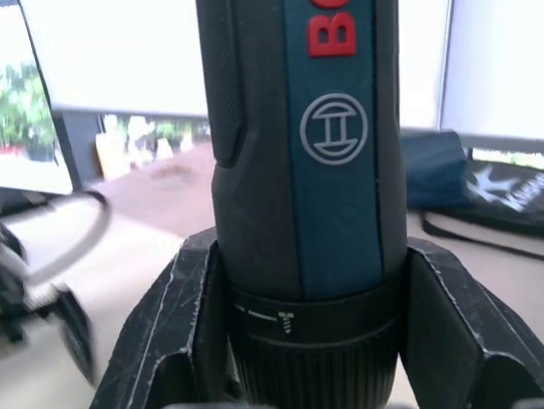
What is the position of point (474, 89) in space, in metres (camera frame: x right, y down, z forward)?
(0.397, -0.225, 0.733)

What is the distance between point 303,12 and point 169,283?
0.166ft

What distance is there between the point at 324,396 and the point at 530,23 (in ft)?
2.660

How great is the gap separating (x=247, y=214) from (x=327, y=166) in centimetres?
1.6

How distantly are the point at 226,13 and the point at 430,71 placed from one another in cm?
81.8

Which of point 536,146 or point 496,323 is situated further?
point 536,146

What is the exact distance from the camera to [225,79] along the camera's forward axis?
6.4 cm

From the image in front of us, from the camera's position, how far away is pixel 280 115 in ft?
0.204

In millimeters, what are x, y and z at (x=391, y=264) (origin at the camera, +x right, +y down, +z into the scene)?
(23, 11, 73)

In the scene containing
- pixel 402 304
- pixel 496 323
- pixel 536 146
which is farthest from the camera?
pixel 536 146

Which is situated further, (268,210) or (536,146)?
(536,146)

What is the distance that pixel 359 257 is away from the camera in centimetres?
6.9

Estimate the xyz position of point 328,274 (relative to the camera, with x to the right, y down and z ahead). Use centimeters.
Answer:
(1.0, 1.2, 6.8)

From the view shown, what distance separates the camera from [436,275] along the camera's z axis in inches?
2.71

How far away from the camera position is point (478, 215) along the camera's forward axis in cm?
49.8

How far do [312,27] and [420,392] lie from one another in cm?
7.0

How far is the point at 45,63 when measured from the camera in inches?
47.46

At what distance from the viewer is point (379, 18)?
62 millimetres

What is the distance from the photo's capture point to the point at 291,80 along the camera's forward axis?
0.200 feet

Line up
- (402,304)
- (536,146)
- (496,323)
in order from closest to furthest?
(496,323), (402,304), (536,146)

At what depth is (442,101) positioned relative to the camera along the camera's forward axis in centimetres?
77.4
